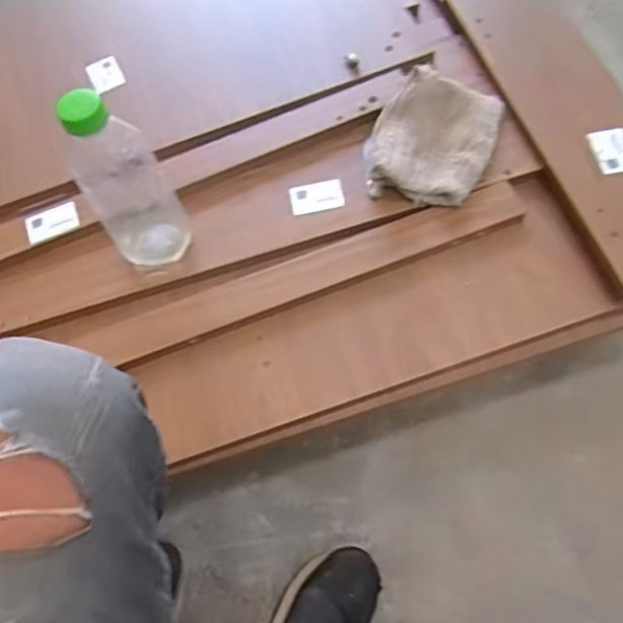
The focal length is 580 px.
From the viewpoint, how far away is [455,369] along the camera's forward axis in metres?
0.599

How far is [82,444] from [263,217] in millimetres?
427

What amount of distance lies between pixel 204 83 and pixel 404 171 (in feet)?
1.021

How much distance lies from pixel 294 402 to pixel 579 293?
31.9cm

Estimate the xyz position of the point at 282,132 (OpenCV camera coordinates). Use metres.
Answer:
(-0.036, -0.222, 0.723)

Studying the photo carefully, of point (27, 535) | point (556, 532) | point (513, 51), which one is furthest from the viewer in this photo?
point (513, 51)

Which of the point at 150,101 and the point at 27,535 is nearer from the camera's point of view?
the point at 27,535

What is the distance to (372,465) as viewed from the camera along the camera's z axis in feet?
2.337

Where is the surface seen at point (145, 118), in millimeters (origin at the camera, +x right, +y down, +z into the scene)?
(-221, -257, 774)

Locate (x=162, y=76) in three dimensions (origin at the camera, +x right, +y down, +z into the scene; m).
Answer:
(-0.200, -0.316, 0.782)

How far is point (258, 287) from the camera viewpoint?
0.660 m

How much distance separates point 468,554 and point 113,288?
0.503 metres

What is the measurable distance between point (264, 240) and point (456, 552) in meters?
0.417

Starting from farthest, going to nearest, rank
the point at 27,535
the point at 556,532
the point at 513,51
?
1. the point at 513,51
2. the point at 556,532
3. the point at 27,535

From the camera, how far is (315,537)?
0.677 metres

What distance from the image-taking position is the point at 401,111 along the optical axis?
0.686 m

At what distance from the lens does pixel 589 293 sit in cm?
60.9

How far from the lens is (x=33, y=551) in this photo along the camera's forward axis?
0.950 ft

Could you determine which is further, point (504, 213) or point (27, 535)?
point (504, 213)

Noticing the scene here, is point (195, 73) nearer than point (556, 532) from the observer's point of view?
No

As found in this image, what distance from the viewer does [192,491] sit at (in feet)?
2.316

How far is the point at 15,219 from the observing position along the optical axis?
27.91 inches

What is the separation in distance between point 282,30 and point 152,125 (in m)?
0.213
